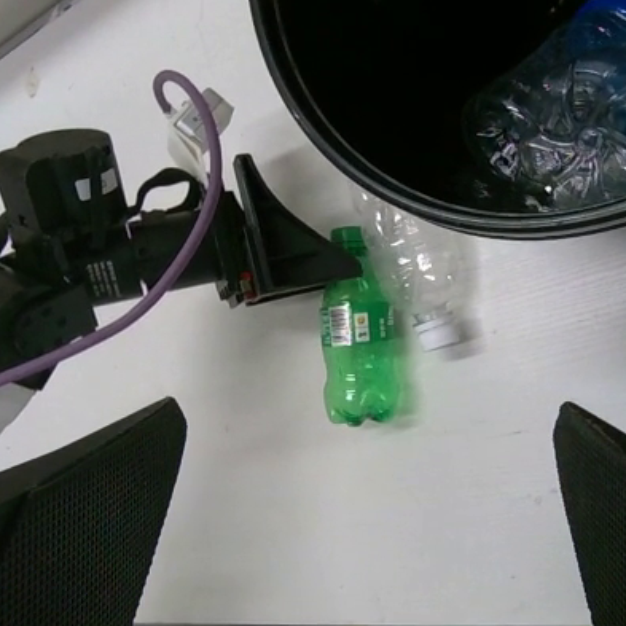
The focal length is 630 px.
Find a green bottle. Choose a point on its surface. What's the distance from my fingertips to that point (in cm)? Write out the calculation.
Where the fingertips would meet: at (367, 410), depth ~ 14.9 cm
Green bottle: at (363, 356), depth ~ 50.6 cm
Ahead = object depth - fingertip depth = 50.6 - 14.9 = 35.7 cm
Right of the fingertips ~ -1.8 cm
Down from the fingertips ~ -0.5 cm
Total distance = sqrt(ahead**2 + right**2 + down**2) = sqrt(35.7**2 + (-1.8)**2 + (-0.5)**2) = 35.7 cm
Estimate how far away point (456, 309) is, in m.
0.509
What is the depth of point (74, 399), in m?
0.742
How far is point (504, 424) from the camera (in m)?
0.498
